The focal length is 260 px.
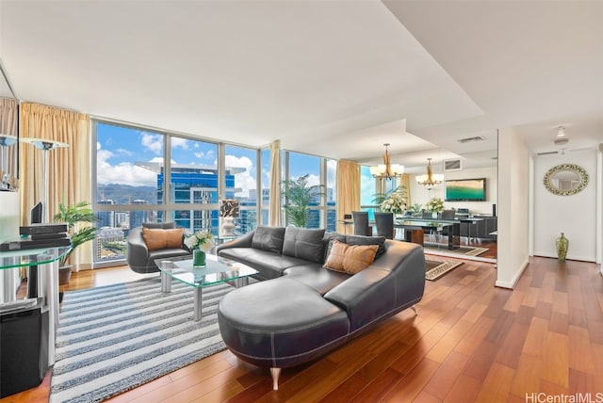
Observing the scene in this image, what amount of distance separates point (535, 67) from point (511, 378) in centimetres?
228

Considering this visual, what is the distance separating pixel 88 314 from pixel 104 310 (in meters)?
0.14

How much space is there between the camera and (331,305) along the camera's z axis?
6.06 ft

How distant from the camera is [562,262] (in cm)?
508

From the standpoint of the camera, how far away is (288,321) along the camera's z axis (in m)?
1.61

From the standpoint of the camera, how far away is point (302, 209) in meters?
6.14

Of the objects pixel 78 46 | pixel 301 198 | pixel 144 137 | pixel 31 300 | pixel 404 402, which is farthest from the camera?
pixel 301 198

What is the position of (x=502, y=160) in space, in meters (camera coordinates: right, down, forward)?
(2.82, -0.58, 3.72)

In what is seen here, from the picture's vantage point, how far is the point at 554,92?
2.56 m

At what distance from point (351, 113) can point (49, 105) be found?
14.4 ft

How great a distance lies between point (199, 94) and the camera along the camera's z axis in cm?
334

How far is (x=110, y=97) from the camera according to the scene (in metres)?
3.47

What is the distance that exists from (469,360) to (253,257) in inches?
94.8

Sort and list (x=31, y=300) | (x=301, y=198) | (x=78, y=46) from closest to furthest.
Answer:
(x=31, y=300), (x=78, y=46), (x=301, y=198)

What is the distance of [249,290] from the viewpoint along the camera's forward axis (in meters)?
2.10

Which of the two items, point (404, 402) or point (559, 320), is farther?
point (559, 320)

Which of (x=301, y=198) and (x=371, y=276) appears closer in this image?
(x=371, y=276)

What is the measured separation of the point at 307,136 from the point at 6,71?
13.3 ft

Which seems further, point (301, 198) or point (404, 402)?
point (301, 198)

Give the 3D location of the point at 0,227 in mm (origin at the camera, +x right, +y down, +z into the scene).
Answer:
(-2582, 222, 2271)

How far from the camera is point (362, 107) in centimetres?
363

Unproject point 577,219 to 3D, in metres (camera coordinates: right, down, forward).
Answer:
(5.51, 0.37, 5.30)

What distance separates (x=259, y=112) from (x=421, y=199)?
8.18 metres
